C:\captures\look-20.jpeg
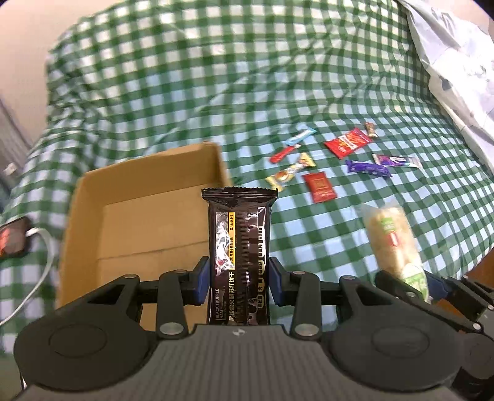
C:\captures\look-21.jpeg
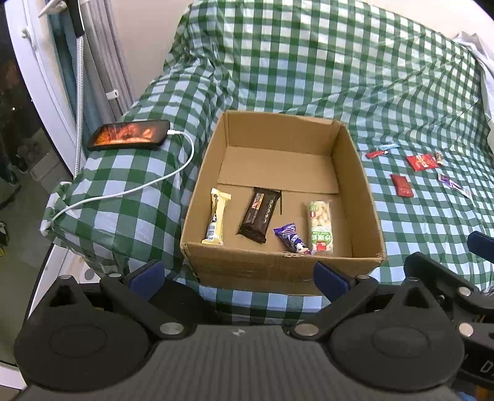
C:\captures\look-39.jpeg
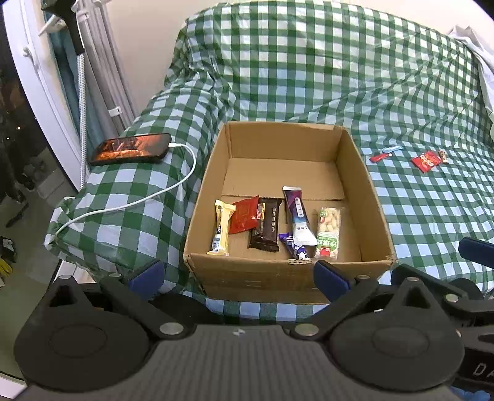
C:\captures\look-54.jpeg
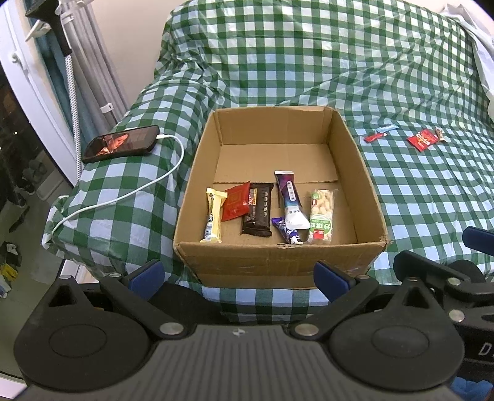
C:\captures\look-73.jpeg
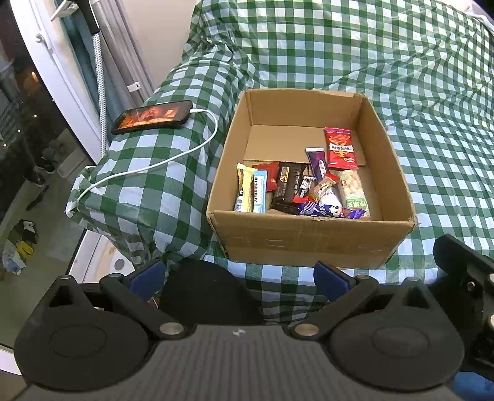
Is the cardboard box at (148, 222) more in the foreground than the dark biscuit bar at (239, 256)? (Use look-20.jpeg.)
nope

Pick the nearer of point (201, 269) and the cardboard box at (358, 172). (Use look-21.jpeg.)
point (201, 269)

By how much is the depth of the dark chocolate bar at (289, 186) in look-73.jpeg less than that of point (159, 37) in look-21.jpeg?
13.1 inches

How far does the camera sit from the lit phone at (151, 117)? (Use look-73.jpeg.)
15.1 inches

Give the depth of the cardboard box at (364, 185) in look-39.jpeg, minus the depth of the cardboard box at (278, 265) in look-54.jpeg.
2.7 inches

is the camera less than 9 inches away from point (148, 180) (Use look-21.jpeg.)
nope

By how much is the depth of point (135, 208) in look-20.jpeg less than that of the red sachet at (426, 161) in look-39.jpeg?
3.6 inches

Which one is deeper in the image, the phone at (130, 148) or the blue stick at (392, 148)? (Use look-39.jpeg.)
the blue stick

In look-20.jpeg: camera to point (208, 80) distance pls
21.8 inches

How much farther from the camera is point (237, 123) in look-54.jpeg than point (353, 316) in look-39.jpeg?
17.5 inches

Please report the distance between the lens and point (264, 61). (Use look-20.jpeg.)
21.1 inches

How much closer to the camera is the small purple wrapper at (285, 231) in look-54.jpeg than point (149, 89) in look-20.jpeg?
7.0 inches

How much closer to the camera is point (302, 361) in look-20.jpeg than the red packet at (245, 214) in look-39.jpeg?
14.8 inches

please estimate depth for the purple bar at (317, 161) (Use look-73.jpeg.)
17.2 inches

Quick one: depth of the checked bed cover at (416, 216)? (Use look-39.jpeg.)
16.9 inches

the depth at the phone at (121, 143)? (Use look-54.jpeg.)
14.9 inches

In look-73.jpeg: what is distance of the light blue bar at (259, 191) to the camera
15.7 inches

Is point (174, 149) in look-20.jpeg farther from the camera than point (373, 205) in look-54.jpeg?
yep

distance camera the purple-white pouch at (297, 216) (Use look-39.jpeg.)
15.9 inches

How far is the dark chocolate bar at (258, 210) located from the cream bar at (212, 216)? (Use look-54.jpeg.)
3.2 inches

